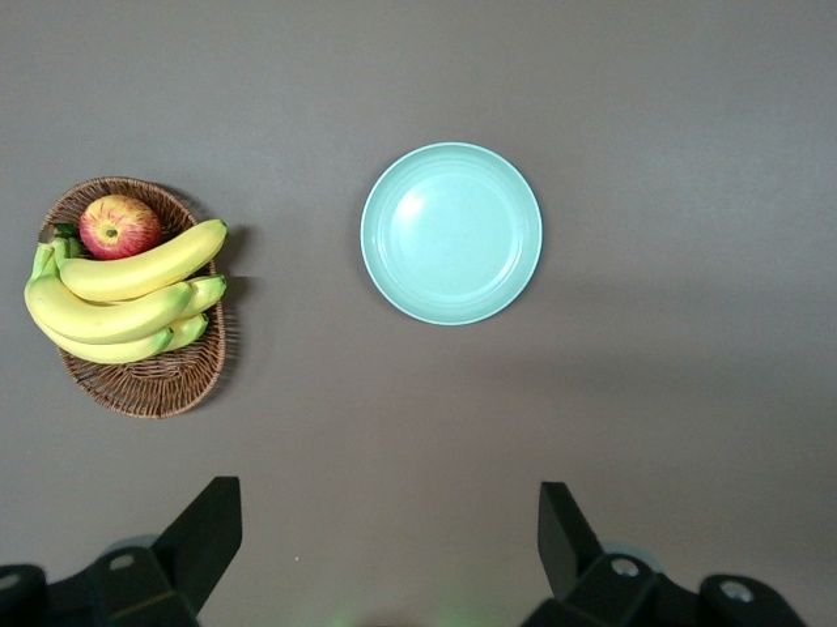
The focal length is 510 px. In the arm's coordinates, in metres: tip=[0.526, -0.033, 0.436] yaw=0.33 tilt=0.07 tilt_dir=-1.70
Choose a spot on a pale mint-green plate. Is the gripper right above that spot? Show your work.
Pale mint-green plate: at (451, 234)
Spot straight below the gripper: (425, 318)
Offset right in the image ~ 0.032 m
Offset up in the image ~ 0.093 m
Image right, in the arm's axes = (cos(yaw), sin(yaw)) = (cos(0.33), sin(0.33)) = (0.946, 0.324)
Image up, in the arm's axes = (-sin(yaw), cos(yaw)) = (-0.324, 0.946)
Move = offset right * image right + offset up * image up = 0.032 * (0.946, 0.324) + 0.093 * (-0.324, 0.946) = (0.000, 0.098) m
Goal = tip + move = (0.526, -0.033) + (0.000, 0.098) = (0.526, 0.065) m
Distance to move = sqrt(0.000**2 + 0.098**2) = 0.098 m
Lined up (within 0.02 m)? 0.098 >= 0.02, so no
